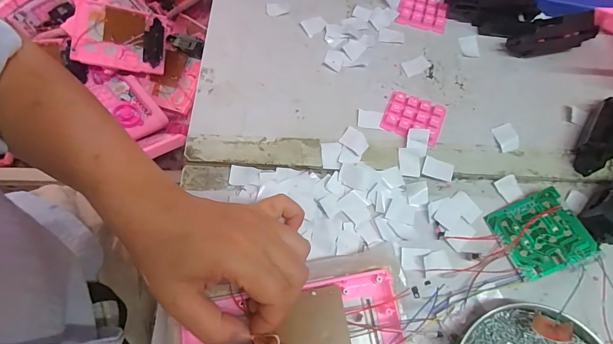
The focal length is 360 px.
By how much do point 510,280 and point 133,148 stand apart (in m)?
0.344

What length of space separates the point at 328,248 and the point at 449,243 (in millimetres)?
115

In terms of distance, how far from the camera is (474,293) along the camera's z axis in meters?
0.318

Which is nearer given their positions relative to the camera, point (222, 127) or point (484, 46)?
point (222, 127)

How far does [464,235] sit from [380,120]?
0.139 metres

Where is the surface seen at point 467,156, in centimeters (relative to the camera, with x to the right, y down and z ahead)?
(16.4, -1.6, 36.3)

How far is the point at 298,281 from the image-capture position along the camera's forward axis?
9.58 inches

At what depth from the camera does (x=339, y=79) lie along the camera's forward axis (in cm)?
39.5

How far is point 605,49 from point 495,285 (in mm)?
324

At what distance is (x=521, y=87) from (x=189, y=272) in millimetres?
393

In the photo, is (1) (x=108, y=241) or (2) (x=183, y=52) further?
(2) (x=183, y=52)

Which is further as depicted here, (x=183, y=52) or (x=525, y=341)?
(x=183, y=52)

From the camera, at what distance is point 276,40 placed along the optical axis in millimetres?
415

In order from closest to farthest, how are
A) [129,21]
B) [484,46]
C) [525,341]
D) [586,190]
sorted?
[525,341], [586,190], [484,46], [129,21]

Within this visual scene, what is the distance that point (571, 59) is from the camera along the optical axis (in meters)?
0.416

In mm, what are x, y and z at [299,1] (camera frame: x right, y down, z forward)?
(-9, -211, 440)

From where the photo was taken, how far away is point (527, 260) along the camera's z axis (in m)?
0.326

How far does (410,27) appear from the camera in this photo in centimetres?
42.6

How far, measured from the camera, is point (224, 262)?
0.215 metres

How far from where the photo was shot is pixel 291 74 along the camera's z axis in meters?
0.395

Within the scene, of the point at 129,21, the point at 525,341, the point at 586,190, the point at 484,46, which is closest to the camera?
the point at 525,341

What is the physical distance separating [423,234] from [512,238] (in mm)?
82

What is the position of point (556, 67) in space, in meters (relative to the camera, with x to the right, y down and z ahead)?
(0.290, -0.122, 0.413)
